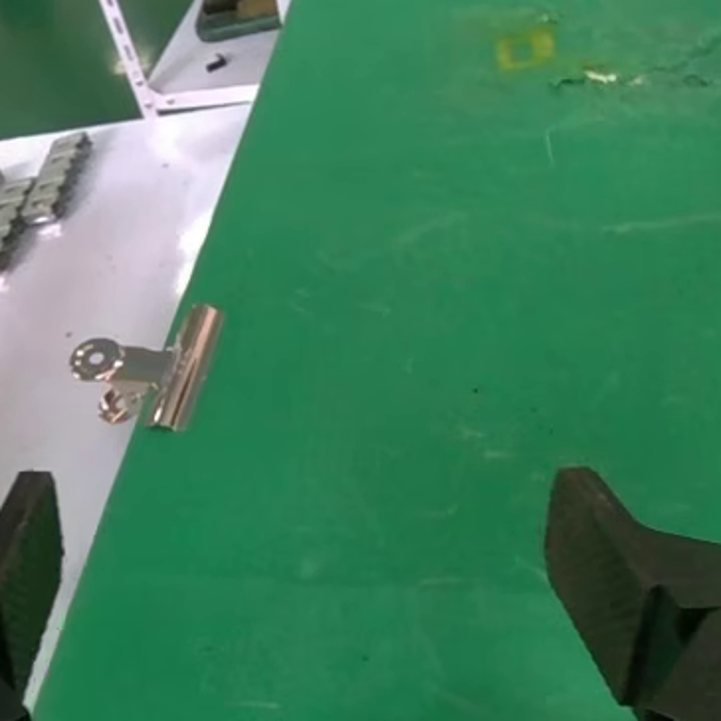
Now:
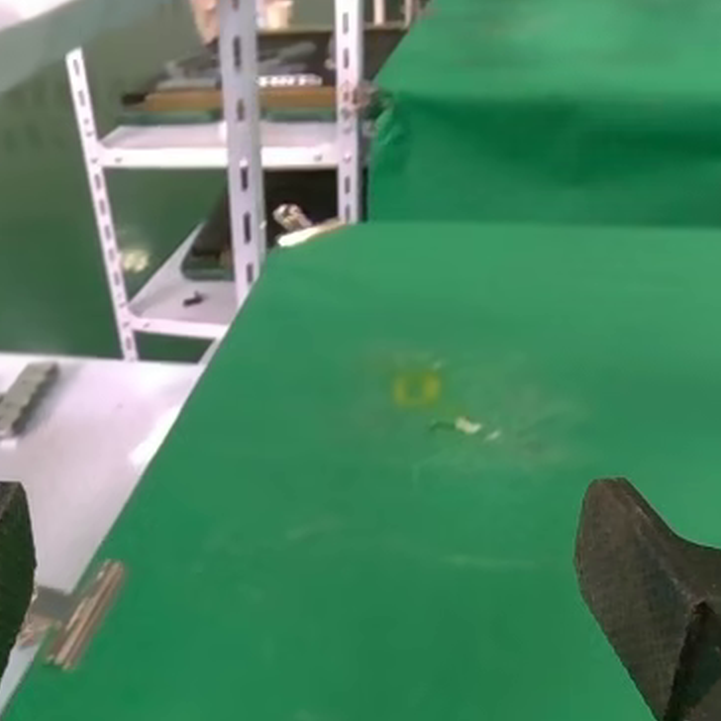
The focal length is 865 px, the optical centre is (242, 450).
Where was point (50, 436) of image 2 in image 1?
[96, 211]
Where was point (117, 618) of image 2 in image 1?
[221, 367]
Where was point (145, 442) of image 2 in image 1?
[204, 194]
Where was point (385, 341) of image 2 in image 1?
[473, 4]
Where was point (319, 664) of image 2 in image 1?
[476, 374]
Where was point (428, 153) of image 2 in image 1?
out of view
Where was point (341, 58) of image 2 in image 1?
out of view
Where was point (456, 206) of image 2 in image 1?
out of view
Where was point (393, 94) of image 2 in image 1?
out of view
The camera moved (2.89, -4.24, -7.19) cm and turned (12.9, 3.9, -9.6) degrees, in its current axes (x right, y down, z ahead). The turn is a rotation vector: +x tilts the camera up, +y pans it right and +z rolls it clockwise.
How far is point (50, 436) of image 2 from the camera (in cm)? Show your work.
Match in image 1: (96, 211)
Lens distortion: small
Corrected for the turn = (96, 211) rotated by (-12.9, -3.9, 9.6) degrees = (67, 384)
Disparity in y = 384 - 436 = -52 px
Pixels from centre = 384 - 450 = -66 px
Depth = (focal length × move down - pixels from centre × move ahead) / disparity = (865 × (-4.24) - (-66) × (-7.19)) / (-52) = (-3667.6 - 474.54) / (-52) = -4142.14 / (-52) = 79.7 cm
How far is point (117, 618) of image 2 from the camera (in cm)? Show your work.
Match in image 1: (221, 367)
Lens distortion: small
Corrected for the turn = (221, 367) rotated by (-12.9, -3.9, 9.6) degrees = (160, 554)
Disparity in y = 554 - 618 = -64 px
Pixels from centre = 554 - 450 = 104 px
Depth = (focal length × move down - pixels from centre × move ahead) / disparity = (865 × (-4.24) - 104 × (-7.19)) / (-64) = (-3667.6 - (-747.76)) / (-64) = -2919.84 / (-64) = 45.6 cm
